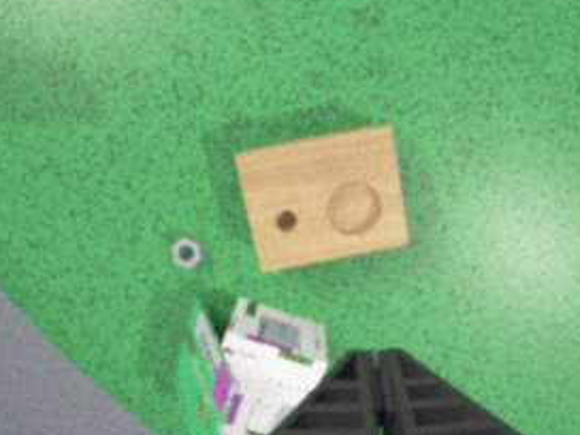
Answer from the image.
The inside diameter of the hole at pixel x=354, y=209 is 0.033 m.
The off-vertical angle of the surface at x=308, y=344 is 0 degrees.
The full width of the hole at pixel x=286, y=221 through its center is 0.014 m.
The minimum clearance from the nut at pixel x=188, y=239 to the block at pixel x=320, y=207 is 0.045 m.
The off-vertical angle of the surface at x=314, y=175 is 90 degrees.
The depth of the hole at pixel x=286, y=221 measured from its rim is 0.013 m.
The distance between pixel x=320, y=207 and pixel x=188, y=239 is 0.099 m.
